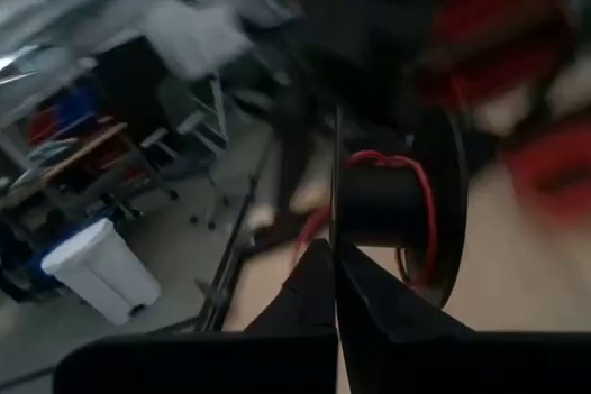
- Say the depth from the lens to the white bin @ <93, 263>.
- 216.6 centimeters.
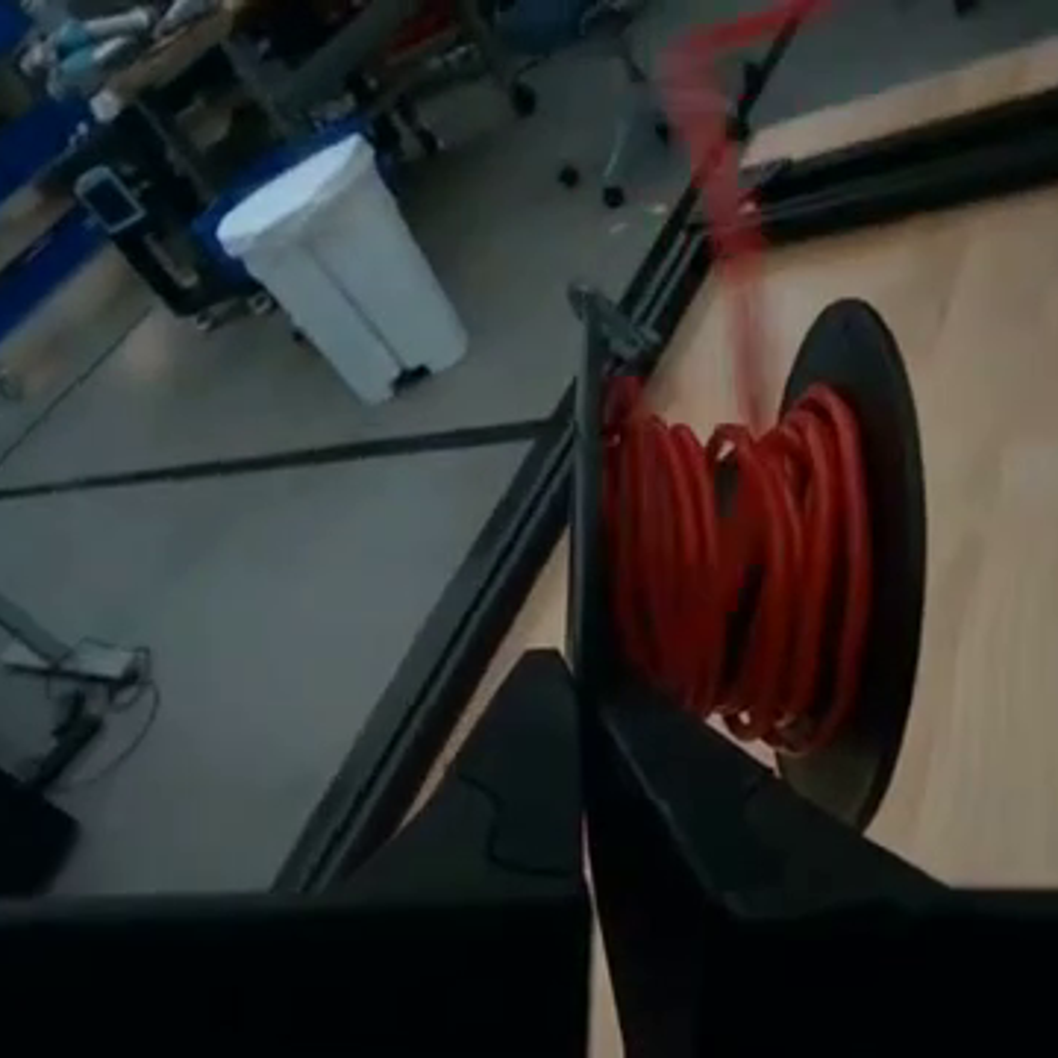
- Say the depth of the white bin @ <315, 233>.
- 232.6 centimeters.
